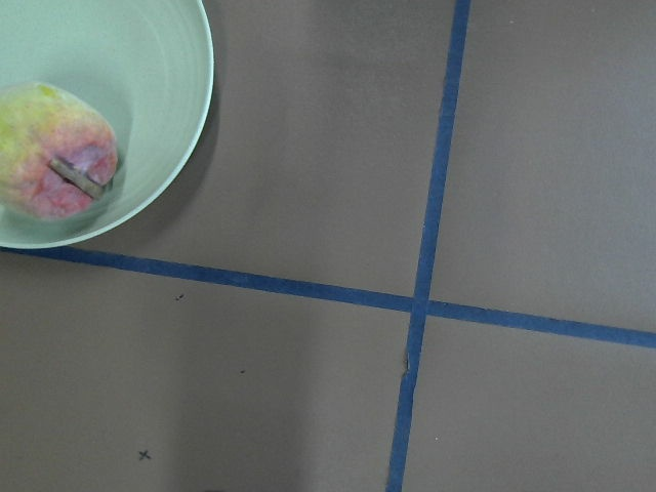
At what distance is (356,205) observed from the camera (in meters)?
0.320

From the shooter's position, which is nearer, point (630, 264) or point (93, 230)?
point (93, 230)

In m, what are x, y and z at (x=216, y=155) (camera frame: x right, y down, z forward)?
(-0.077, -0.061, 0.323)

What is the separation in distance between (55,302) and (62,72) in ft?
0.518

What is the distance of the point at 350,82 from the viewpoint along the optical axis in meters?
0.323

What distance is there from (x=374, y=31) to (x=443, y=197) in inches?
4.85

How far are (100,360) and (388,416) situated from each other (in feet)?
0.647

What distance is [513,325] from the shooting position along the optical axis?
31.4 cm

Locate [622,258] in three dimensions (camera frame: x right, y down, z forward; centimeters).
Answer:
(19.5, 1.0, 31.4)

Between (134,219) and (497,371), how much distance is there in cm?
26.4

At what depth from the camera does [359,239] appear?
319 millimetres

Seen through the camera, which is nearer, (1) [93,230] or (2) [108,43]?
(1) [93,230]

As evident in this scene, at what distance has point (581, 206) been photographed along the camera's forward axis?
0.316 meters

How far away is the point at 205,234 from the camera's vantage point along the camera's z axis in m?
0.322

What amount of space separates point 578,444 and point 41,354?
364mm

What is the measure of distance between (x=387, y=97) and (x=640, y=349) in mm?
236

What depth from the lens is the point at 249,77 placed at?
32.5cm

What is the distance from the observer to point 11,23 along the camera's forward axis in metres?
0.326

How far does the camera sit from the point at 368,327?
0.317 m

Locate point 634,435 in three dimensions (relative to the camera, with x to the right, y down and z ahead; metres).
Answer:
(0.201, 0.125, 0.310)
